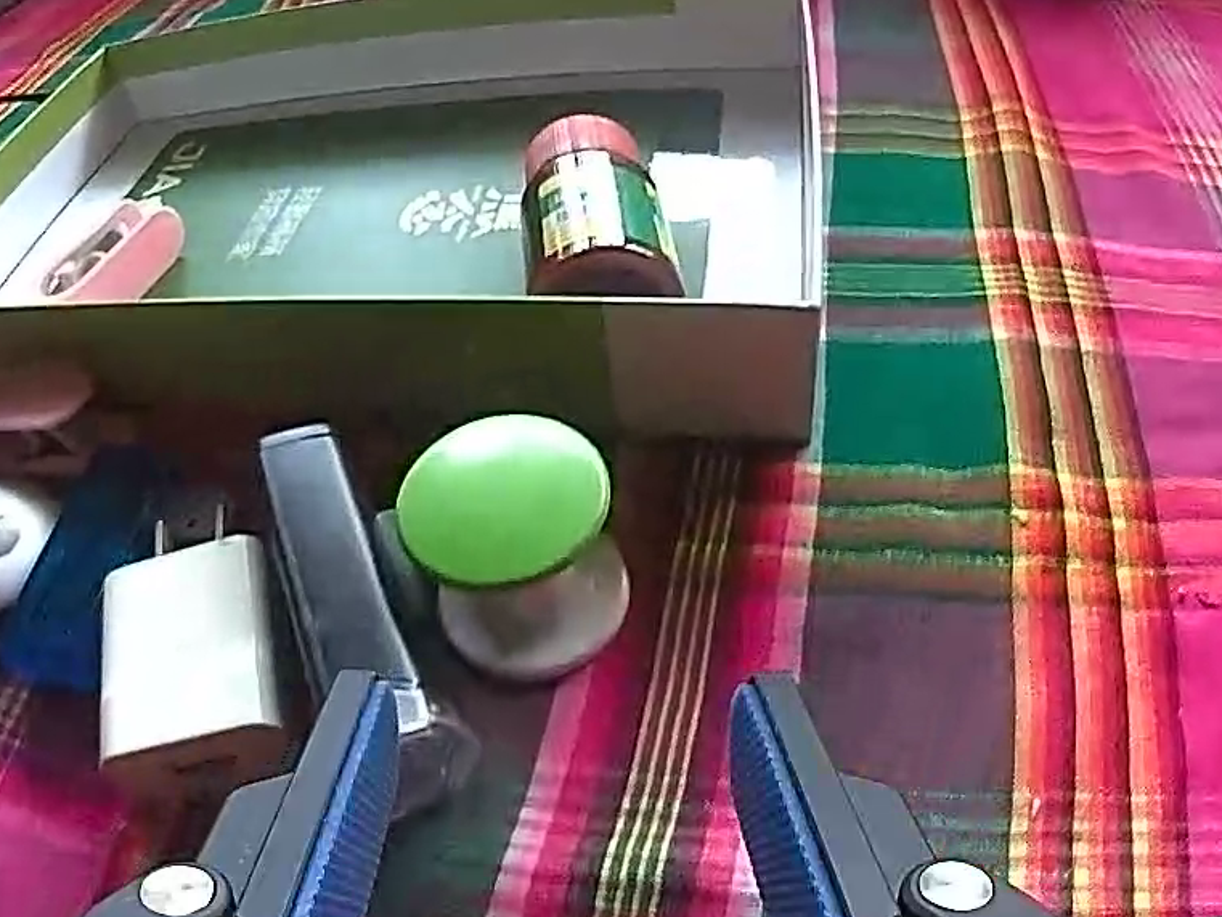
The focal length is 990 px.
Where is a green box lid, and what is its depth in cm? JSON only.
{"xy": [334, 352], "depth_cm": 19.1}
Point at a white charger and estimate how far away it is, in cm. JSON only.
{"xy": [193, 643], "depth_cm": 15.4}
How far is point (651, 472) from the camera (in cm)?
18.8
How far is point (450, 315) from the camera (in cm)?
17.8
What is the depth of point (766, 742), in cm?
10.2
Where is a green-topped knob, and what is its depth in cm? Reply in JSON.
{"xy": [513, 522], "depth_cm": 14.8}
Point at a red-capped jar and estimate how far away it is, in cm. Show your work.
Pixel: (599, 195)
Opposite edges: (522, 205), (660, 205)
Apparent span = 660 - 522 = 138 px
Actual span ~ 2.9 cm
Distance = focal length * actual span / apparent span = 990 * 2.9 / 138 = 20.8 cm
